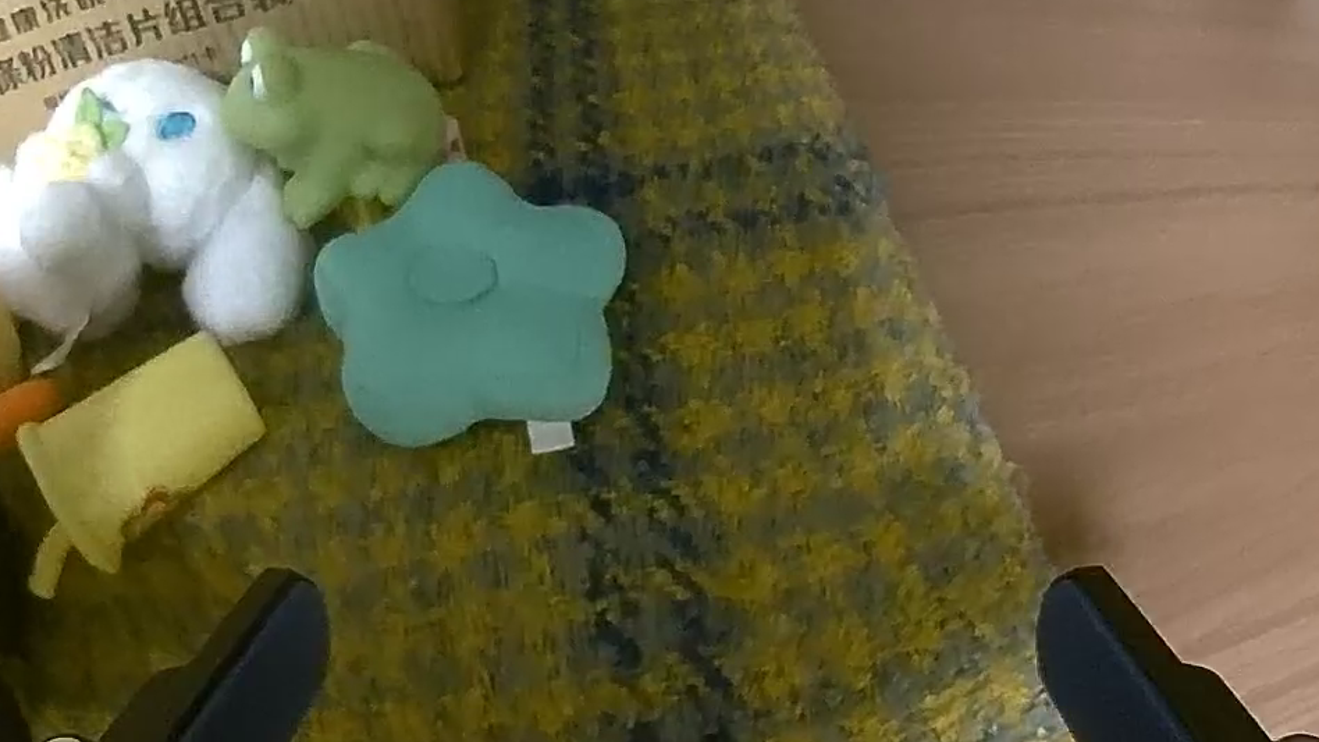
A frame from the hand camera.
**Question:** Which way, left or right, would the teal star travel in the picture if someone kicked it straight at the white plush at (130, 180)?
**Answer:** Left.

**Question:** Suppose a robot labels objects in order along a horizontal pass, and the teal star gets an earlier label than the white plush. Did it start at the right or left?
**Answer:** Right.

